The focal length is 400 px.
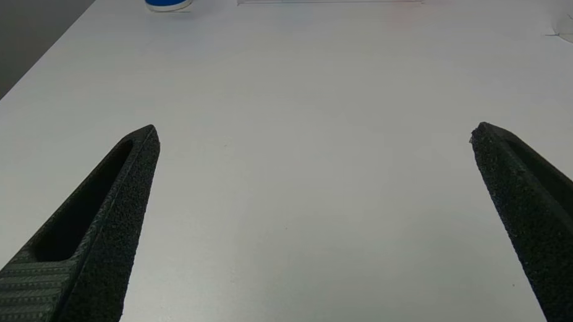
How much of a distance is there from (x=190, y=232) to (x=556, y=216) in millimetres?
223

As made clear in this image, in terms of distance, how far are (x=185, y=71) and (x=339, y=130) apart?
7.04 inches

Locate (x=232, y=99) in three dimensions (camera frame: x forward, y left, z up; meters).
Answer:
(0.371, 0.051, 0.057)

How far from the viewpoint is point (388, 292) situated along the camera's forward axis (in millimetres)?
232

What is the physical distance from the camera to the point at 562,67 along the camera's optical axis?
0.397m

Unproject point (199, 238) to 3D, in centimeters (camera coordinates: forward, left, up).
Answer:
(26.3, 5.7, -5.0)

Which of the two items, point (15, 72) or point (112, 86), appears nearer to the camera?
point (112, 86)

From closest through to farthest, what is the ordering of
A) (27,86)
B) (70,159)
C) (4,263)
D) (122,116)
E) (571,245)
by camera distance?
(571,245) → (4,263) → (70,159) → (122,116) → (27,86)

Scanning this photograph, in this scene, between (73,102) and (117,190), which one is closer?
(117,190)

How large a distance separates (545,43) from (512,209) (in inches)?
16.91

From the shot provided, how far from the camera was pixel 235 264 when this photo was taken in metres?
0.248

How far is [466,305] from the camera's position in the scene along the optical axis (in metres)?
0.224

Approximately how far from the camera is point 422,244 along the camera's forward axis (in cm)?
25.3

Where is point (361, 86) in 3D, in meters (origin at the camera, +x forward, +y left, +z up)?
(0.380, -0.072, 0.072)

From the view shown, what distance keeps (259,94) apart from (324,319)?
21.9 centimetres

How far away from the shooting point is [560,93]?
36.6 cm

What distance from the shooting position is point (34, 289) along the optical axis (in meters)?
0.069

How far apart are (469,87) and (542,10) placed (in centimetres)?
22.0

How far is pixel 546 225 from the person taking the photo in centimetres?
8.5

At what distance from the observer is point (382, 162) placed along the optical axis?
0.306 meters

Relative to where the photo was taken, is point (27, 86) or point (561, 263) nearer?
point (561, 263)

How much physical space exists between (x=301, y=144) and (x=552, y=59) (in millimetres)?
292

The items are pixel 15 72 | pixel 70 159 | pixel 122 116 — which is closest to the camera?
pixel 70 159
